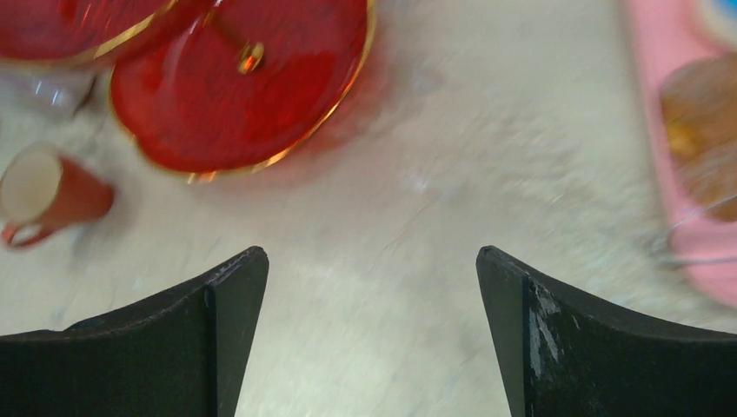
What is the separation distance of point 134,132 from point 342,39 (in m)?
0.184

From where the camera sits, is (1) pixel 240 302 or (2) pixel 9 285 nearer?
(1) pixel 240 302

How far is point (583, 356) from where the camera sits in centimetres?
7.5

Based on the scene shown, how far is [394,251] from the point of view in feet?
0.857

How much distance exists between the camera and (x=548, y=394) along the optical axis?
0.090 meters

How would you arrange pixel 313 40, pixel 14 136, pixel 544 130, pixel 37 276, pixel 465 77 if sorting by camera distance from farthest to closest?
pixel 14 136 > pixel 37 276 > pixel 313 40 > pixel 465 77 > pixel 544 130

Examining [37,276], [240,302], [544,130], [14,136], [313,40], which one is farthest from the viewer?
[14,136]

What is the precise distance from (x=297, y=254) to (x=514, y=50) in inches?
8.48

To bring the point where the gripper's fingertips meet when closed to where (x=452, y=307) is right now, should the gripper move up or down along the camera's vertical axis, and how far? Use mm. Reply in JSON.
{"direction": "down", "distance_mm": 45}

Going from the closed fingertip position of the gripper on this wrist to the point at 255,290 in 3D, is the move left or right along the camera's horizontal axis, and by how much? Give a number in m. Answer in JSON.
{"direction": "left", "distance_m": 0.041}

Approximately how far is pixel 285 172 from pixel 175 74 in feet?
0.517

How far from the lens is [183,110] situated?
33.1 cm

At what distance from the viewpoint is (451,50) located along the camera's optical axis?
0.926 feet

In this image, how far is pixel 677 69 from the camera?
235 millimetres

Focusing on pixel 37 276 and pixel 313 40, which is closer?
pixel 313 40

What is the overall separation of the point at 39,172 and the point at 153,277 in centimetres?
11.6

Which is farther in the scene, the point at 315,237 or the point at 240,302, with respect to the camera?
the point at 315,237

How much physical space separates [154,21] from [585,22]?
0.272 m

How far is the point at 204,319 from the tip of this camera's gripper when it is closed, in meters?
0.069

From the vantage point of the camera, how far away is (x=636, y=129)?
9.32 inches

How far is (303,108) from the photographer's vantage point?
11.75 inches

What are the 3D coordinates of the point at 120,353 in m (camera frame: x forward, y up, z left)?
(0.064, -0.024, 0.044)

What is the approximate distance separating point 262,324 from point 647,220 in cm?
26.2

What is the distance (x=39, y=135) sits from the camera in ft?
1.242

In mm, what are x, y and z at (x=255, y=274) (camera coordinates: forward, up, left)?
(134, -21, 43)

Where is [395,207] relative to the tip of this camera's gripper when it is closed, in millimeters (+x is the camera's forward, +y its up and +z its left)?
(118, 21, -15)

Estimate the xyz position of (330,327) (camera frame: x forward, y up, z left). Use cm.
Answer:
(26.1, -7.8, 3.1)
